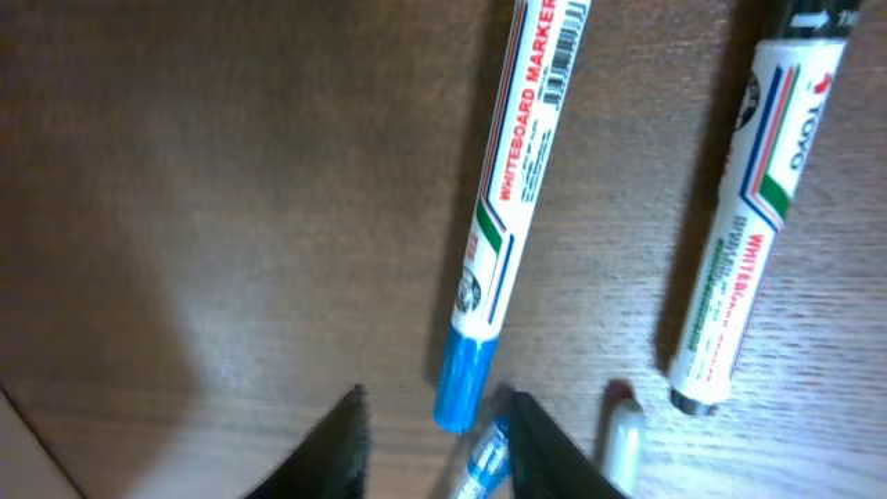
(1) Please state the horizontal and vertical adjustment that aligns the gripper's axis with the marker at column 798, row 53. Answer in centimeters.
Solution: Shift 7.4 cm right and 6.9 cm up.
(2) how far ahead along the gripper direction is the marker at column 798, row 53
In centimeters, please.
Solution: Estimated 2.9 cm.
